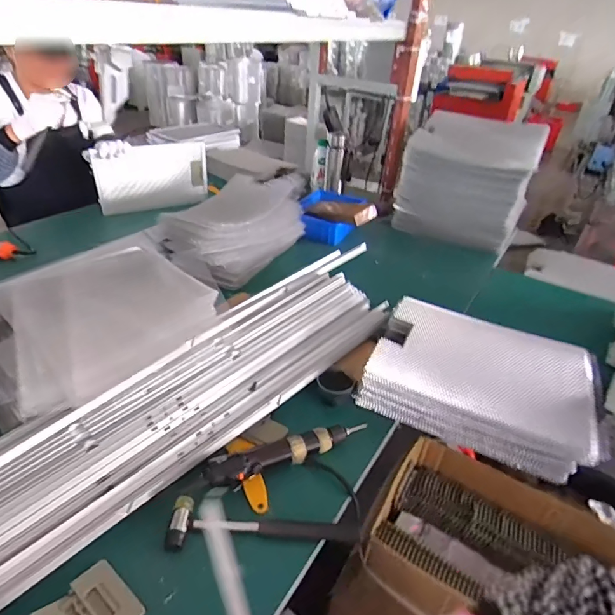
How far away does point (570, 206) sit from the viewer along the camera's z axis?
216.7 centimetres

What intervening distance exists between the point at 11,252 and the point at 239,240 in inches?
22.72

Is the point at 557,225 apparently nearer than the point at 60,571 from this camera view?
No

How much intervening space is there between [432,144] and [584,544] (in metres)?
0.977

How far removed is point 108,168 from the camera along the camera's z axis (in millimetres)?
1204

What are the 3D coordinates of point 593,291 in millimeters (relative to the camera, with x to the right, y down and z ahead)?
(680, -38, 1000)

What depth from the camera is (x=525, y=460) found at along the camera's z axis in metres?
0.615

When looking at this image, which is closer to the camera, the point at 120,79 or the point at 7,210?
the point at 120,79

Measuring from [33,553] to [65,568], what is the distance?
0.145 feet

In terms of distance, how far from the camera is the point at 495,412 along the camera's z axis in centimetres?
76.8

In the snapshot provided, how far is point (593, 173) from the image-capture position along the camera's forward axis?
5.956ft

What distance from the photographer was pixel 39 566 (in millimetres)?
481

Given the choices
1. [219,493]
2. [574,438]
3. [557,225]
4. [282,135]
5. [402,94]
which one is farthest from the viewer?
[282,135]

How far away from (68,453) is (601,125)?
7.585 ft

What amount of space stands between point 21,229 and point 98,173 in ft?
0.927

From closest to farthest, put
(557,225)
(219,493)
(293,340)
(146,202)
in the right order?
(219,493), (293,340), (146,202), (557,225)

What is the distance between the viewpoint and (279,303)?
2.863 feet

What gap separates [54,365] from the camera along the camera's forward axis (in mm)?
580

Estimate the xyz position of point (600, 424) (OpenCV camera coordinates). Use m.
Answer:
(0.421, 0.167, 0.605)

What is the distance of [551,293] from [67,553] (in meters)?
1.102

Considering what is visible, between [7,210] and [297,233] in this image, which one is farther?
[7,210]

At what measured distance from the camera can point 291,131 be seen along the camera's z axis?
2.450 m

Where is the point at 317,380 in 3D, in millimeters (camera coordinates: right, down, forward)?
(18, 123, 714)
